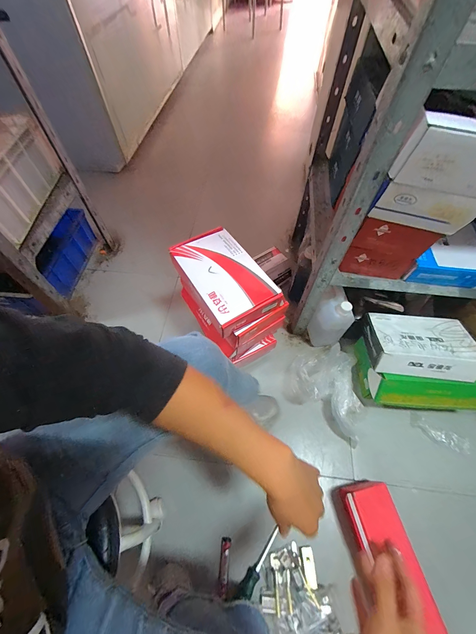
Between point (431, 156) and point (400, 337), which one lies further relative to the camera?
point (400, 337)

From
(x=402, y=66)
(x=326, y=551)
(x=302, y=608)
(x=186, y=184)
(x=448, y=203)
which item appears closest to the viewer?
(x=402, y=66)

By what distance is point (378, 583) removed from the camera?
0.868ft

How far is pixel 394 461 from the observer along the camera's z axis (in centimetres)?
68.9

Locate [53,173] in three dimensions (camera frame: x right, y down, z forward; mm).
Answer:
(-581, -452, 807)

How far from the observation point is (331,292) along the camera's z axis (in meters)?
0.69

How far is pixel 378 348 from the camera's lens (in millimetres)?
648

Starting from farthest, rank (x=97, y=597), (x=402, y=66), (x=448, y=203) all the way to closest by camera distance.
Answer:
(x=448, y=203) > (x=97, y=597) > (x=402, y=66)

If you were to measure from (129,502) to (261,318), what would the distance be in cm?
54.9

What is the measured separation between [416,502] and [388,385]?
29.4 cm

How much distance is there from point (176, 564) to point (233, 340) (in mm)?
511

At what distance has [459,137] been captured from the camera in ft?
1.04

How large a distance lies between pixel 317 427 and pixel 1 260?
0.92 meters

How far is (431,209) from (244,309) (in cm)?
35.7

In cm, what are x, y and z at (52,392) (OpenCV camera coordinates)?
(-16.0, 6.5, 22.2)

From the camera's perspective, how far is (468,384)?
631 mm

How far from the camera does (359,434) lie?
0.72 m

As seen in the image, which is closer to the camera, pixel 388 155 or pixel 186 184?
pixel 388 155

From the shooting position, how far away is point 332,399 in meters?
0.72

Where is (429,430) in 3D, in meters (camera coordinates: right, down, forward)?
(0.540, 0.319, 0.722)

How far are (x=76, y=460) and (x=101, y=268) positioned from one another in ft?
2.79

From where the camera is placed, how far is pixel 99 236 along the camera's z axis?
1058 millimetres
